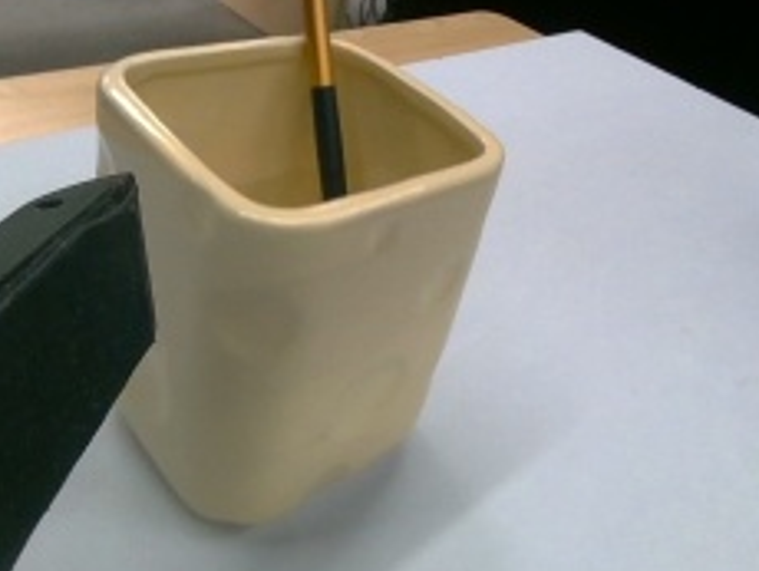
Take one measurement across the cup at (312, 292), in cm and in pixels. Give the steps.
True size ≈ 13.1 cm
Edge pixels: (291, 39), (328, 483)
Size in pixels = √((328 - 291)² + (483 - 39)²) = 446 px
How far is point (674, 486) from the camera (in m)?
0.25
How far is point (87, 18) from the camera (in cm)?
205.6
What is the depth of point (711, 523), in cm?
24.1
